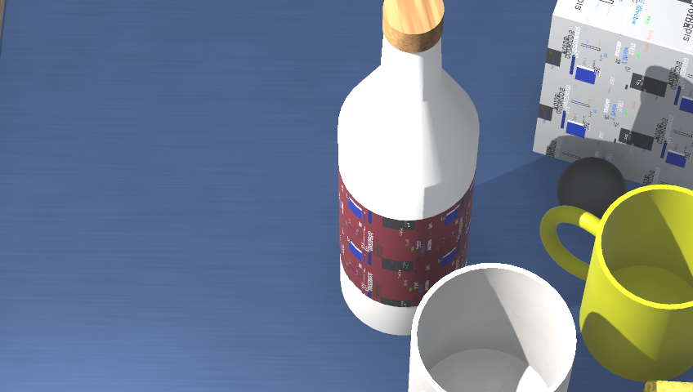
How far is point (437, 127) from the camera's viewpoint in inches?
43.65

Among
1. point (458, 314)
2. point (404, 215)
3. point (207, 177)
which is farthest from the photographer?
point (207, 177)

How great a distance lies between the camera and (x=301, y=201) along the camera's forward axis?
4.383ft

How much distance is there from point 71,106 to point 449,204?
319mm

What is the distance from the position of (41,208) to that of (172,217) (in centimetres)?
8.2

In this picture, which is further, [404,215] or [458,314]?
[458,314]

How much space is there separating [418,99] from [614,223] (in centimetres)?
19.9

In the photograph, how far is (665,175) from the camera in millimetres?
1321

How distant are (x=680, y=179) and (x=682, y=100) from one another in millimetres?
89

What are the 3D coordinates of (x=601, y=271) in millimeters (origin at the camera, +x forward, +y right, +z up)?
(1203, 143, -43)

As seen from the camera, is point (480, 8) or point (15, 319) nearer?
point (15, 319)

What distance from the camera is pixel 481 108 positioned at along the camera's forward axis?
1367mm

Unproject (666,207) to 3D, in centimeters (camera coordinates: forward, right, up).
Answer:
(124.2, 18.6, -0.7)

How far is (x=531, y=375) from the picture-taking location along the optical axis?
1275 millimetres

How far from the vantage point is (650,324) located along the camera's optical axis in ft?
3.959

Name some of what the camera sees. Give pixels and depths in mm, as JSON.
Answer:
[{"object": "mug", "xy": [646, 269], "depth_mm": 1308}]

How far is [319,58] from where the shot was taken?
1.386 m

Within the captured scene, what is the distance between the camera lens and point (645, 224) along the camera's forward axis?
1260mm
